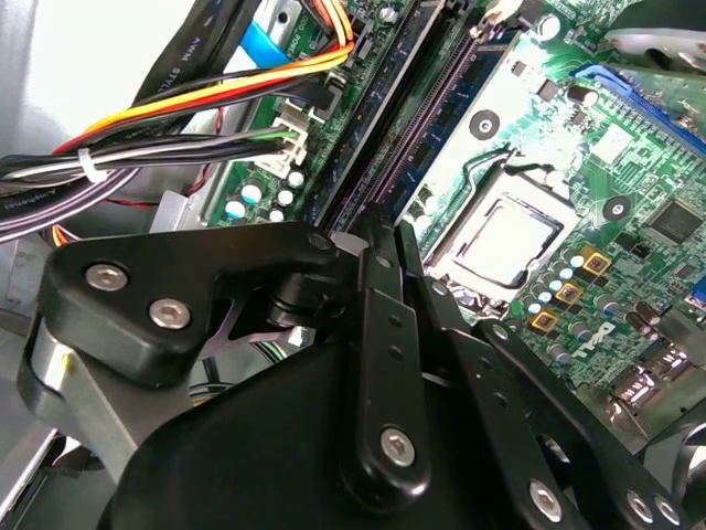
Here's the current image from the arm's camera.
Query: the point at (396, 228) or the point at (397, 449) nearer to camera
Tell me briefly.
Result: It's the point at (397, 449).
Query: the point at (66, 324) or the point at (703, 406) nearer to camera
Tell me briefly.
Result: It's the point at (66, 324).
Query: the point at (142, 184) or the point at (270, 165) nearer to camera
Tell me briefly.
Result: It's the point at (270, 165).
Query: I'm wondering how far the point at (396, 228) is from the point at (397, 449). In centimeters, please. Tell me briefly.
Result: It's about 10.3 cm.
Query: What distance is the point at (23, 49) from the camera at? In centimeters, please. Tell me briefly.
Result: It's 16.5 cm away.
Query: Give an estimate of the distance between the point at (23, 49) and the point at (66, 324). In centimeters, please. Tell me briefly.
Result: Roughly 15.3 cm.
